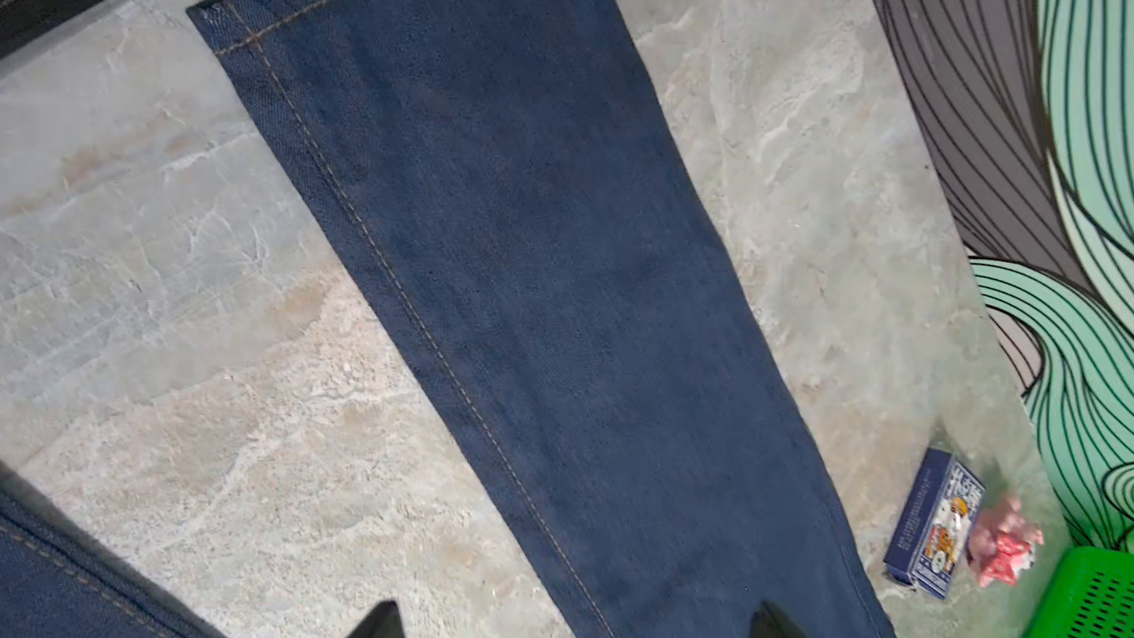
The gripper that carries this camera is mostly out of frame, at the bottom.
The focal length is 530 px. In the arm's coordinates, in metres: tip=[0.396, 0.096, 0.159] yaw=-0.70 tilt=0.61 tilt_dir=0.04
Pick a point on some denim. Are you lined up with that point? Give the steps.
Denim: at (432, 60)
Where the gripper would land if lowered vertically: (409, 429)
Gap right in the picture ≈ 0.012 m
Gap up in the picture ≈ 0.143 m
Picture right, in the arm's axes = (cos(yaw), sin(yaw)) = (cos(-0.70), sin(-0.70)) = (0.765, -0.644)
Picture up, in the arm's axes = (-sin(yaw), cos(yaw)) = (0.644, 0.765)
Move = gap right × picture right + gap up × picture up = 0.012 × (0.765, -0.644) + 0.143 × (0.644, 0.765) = (0.101, 0.102) m
Target = tip + move = (0.396, 0.096) + (0.101, 0.102) = (0.497, 0.198) m
Distance to move = √(0.101² + 0.102²) = 0.144 m
Lined up (within 0.02 m)? 0.144 ≥ 0.02, so no
